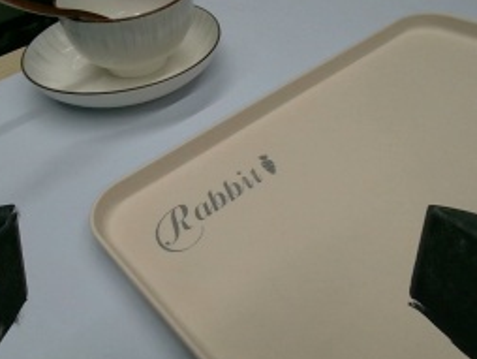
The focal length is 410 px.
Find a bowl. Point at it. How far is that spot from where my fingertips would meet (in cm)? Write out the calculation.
Where the fingertips would meet: at (226, 227), depth ≈ 11.2 cm
Bowl: at (126, 46), depth ≈ 31.0 cm
Ahead = object depth - fingertip depth = 31.0 - 11.2 = 19.8 cm
Right of the fingertips ≈ -5.8 cm
Down from the fingertips ≈ -13.5 cm
Total distance = sqrt(ahead^2 + right^2 + down^2) = sqrt(19.8^2 + (-5.8)^2 + (-13.5)^2) = 24.7 cm
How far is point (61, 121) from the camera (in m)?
0.34
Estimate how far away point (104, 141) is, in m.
0.32
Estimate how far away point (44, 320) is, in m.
0.22
